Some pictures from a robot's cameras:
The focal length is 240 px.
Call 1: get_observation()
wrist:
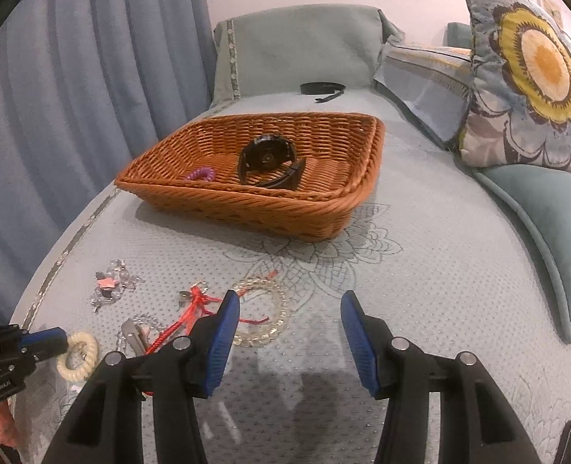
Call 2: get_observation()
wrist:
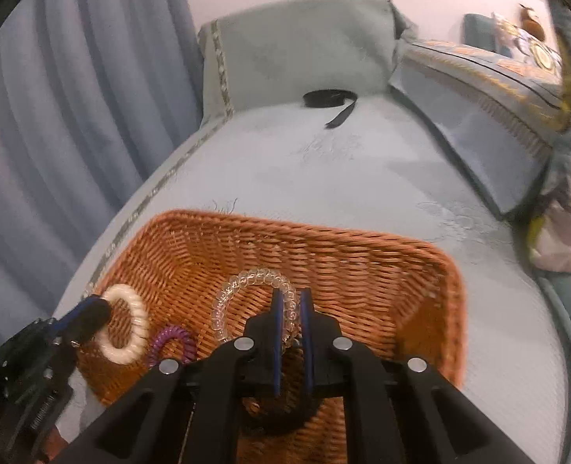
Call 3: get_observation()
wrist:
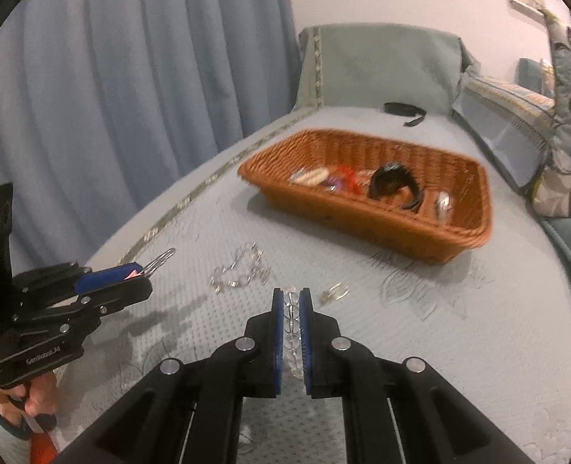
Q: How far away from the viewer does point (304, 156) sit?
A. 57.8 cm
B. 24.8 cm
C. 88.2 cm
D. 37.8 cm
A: D. 37.8 cm
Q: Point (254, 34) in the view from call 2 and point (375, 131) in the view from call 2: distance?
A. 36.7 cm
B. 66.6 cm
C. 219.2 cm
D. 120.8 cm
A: B. 66.6 cm
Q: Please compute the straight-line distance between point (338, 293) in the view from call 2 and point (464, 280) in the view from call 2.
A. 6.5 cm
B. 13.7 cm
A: B. 13.7 cm
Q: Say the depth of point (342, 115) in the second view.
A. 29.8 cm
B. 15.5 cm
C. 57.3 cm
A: C. 57.3 cm
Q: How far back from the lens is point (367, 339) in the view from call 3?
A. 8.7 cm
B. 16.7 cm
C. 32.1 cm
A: B. 16.7 cm
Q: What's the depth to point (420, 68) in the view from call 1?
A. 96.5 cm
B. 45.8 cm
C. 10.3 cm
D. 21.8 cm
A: B. 45.8 cm
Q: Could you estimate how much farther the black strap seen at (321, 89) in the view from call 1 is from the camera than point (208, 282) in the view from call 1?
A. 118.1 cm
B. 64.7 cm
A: B. 64.7 cm
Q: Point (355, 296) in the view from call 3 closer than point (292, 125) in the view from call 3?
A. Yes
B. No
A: A. Yes
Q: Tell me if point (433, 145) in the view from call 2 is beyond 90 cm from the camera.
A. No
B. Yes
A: A. No
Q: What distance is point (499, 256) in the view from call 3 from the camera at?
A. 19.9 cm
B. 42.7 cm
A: A. 19.9 cm
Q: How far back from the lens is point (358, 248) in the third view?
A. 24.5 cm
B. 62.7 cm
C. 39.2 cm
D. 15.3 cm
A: A. 24.5 cm
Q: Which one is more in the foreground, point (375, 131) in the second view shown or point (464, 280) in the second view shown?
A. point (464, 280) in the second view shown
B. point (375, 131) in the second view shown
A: A. point (464, 280) in the second view shown
